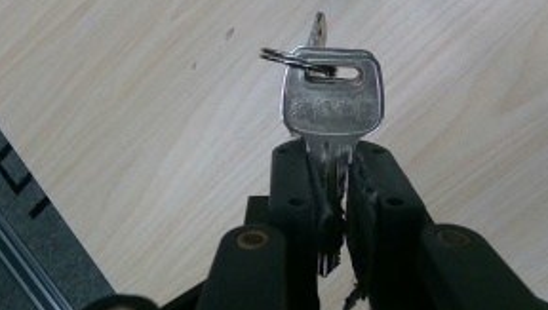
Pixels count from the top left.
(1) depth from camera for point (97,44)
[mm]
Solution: 307 mm from the camera.
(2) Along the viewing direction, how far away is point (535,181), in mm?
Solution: Point (535,181) sits about 234 mm away.
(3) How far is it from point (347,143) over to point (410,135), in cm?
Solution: Approximately 15.9 cm.
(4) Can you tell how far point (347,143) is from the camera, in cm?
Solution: Roughly 10.7 cm.
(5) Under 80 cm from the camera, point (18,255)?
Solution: no
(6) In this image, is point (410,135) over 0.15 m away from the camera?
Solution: yes
